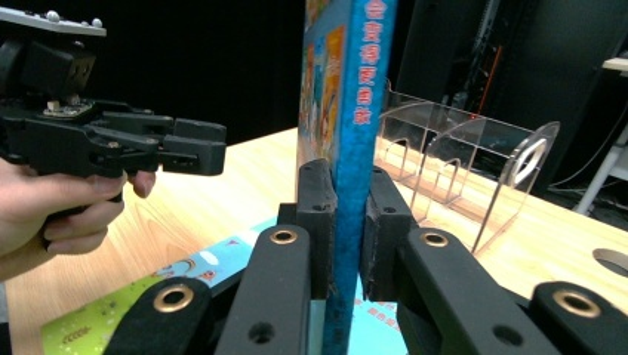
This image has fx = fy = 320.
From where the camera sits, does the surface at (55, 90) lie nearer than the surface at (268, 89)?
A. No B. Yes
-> B
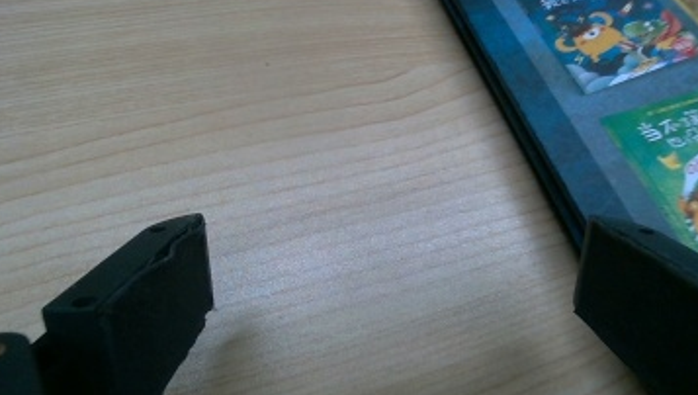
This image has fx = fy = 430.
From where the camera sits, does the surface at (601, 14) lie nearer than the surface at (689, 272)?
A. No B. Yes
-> A
